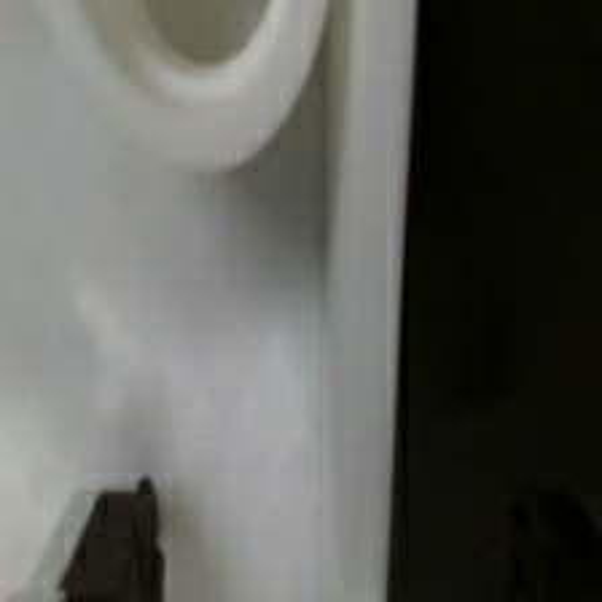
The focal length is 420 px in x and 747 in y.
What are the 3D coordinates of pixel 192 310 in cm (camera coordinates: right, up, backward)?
(-2.2, -0.2, -8.3)

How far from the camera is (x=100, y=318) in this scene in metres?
0.08

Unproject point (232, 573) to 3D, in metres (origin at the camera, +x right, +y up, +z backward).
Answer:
(-0.017, -0.036, -0.097)

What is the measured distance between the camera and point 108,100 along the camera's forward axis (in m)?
0.05

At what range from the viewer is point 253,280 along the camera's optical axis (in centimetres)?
8.3

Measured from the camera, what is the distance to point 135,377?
0.278 feet

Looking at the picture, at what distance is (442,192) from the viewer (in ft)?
0.28

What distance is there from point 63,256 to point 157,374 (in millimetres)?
21

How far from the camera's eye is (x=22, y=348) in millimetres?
81

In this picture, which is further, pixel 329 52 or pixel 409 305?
pixel 409 305

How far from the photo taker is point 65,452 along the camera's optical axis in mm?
87

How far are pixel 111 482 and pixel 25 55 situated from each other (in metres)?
0.05

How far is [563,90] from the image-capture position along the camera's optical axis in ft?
0.27

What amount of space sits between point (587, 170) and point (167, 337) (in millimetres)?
87

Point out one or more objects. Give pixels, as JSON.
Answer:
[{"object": "round socket", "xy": [216, 68]}]

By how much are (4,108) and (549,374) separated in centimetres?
11.3
